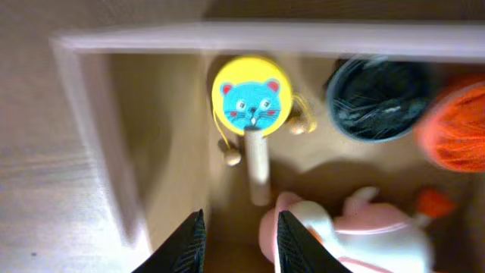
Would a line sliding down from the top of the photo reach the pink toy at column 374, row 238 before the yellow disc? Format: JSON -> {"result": "no"}
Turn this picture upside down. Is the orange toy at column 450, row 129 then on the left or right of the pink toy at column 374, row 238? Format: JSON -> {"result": "left"}
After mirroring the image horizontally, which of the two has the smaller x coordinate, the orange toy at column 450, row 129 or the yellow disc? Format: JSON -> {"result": "the orange toy"}
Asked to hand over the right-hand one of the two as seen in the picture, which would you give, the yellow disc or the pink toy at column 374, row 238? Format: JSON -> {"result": "the pink toy"}
